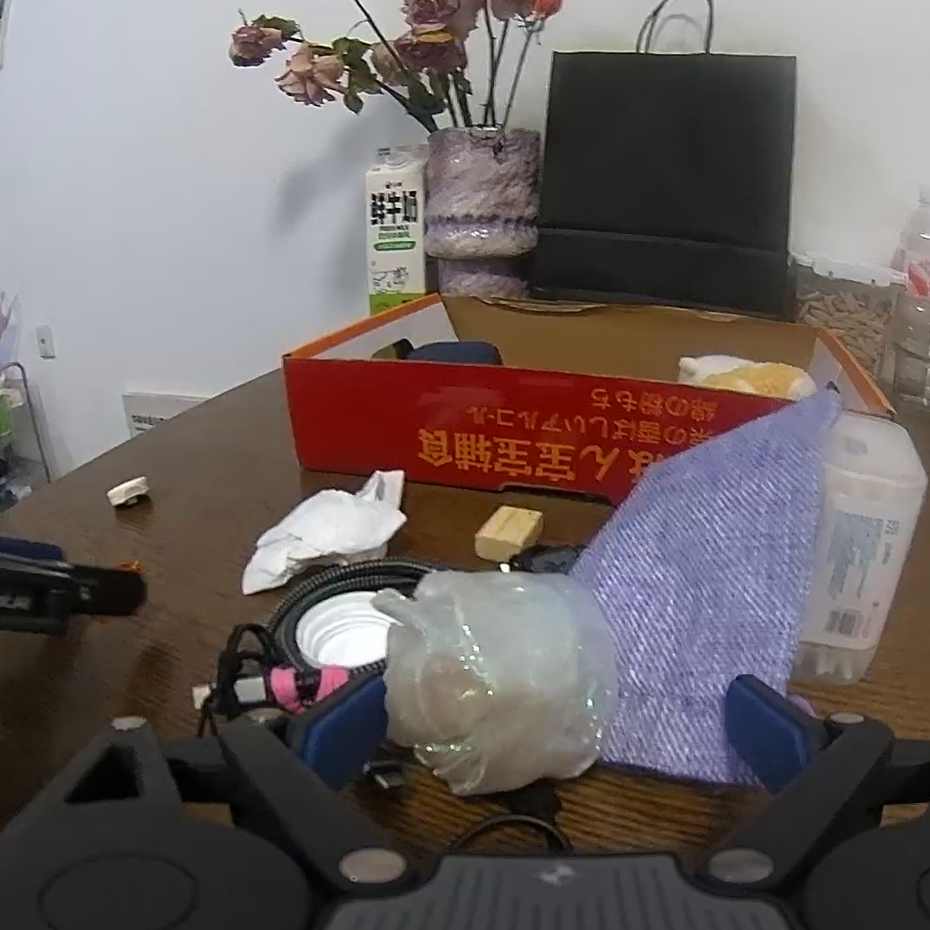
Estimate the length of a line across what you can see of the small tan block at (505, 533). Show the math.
Physical span ~ 2.6 cm
Opposite edges: (479, 529), (537, 540)
Apparent span = sqrt((537 - 479)**2 + (540 - 529)**2) = 59 px
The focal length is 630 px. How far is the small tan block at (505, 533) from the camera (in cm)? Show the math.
Distance from the camera = focal length * physical span / apparent span = 630 * 2.6 / 59 = 27.8 cm
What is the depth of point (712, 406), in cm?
28.0
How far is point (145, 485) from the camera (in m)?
0.32
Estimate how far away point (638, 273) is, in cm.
58.2
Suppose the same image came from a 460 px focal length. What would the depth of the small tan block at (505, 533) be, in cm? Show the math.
Distance from the camera = focal length * physical span / apparent span = 460 * 2.6 / 59 = 20.3 cm
